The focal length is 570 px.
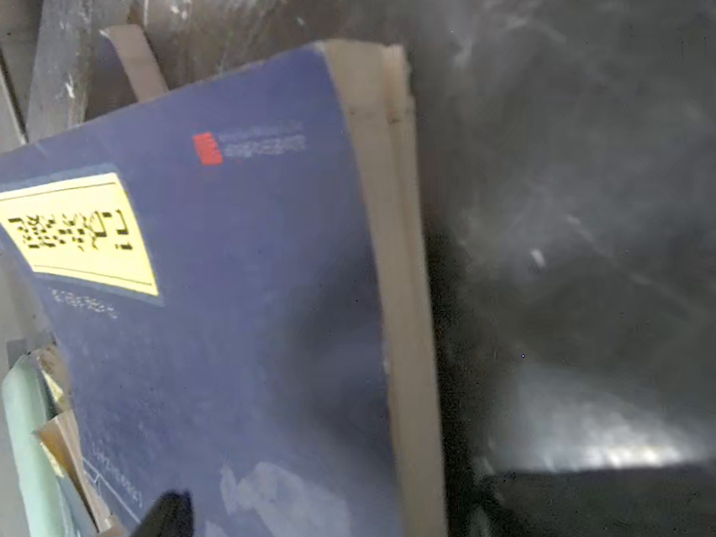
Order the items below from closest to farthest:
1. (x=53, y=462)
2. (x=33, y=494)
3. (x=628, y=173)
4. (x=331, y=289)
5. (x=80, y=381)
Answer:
(x=628, y=173), (x=331, y=289), (x=80, y=381), (x=53, y=462), (x=33, y=494)

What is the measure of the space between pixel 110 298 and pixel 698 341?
0.141 m

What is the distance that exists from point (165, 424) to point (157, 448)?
13 millimetres

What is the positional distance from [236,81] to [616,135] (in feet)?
0.173

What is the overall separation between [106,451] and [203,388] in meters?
0.096

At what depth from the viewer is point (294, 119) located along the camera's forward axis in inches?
3.08

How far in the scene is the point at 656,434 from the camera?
0.071m

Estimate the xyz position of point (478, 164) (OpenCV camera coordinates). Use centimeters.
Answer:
(1.6, -1.4, 7.8)

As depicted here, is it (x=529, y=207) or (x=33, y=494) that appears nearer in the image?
(x=529, y=207)

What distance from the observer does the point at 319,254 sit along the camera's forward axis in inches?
3.35

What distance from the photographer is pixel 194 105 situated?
92 millimetres

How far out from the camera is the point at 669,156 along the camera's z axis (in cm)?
5.9

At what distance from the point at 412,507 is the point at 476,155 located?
0.157 feet

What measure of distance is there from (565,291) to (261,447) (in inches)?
2.67

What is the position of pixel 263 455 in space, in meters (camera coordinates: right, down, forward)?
(-0.019, 0.033, 0.115)

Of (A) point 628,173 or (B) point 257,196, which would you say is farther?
(B) point 257,196

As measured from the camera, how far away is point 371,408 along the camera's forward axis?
0.281 ft

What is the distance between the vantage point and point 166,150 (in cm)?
10.4

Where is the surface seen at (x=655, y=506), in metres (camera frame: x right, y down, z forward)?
(0.036, 0.026, 0.075)

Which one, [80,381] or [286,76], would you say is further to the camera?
[80,381]

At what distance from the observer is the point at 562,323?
76 millimetres

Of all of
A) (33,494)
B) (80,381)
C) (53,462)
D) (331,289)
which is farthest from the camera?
(33,494)

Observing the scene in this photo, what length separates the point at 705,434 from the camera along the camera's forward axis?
6.7 cm
